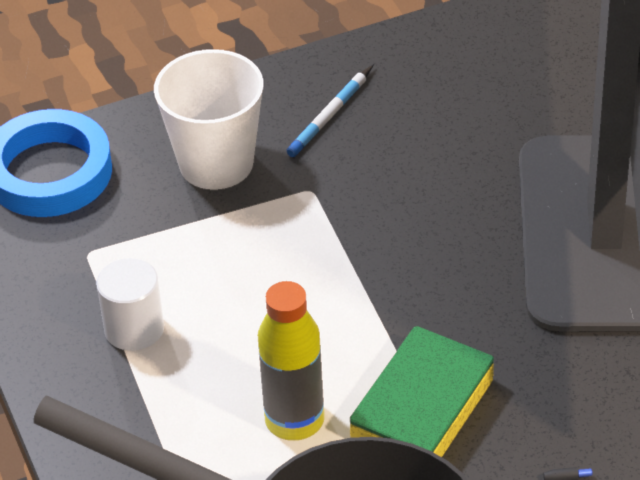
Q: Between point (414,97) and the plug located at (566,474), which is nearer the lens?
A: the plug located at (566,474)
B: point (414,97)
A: A: the plug located at (566,474)
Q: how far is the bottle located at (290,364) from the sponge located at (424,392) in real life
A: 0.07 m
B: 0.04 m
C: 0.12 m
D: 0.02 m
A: C: 0.12 m
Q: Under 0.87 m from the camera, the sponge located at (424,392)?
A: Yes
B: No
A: B: No
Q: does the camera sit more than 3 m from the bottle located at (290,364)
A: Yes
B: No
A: B: No
